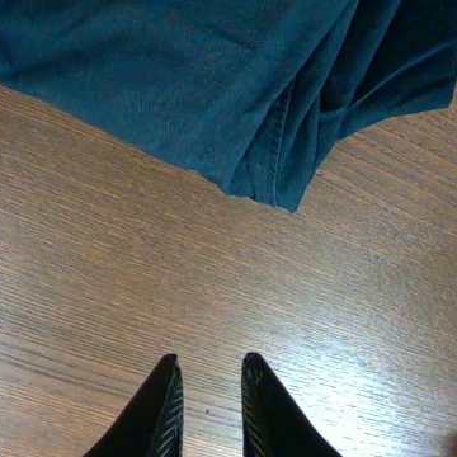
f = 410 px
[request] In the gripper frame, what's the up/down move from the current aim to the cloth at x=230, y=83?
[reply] up 5.4 centimeters
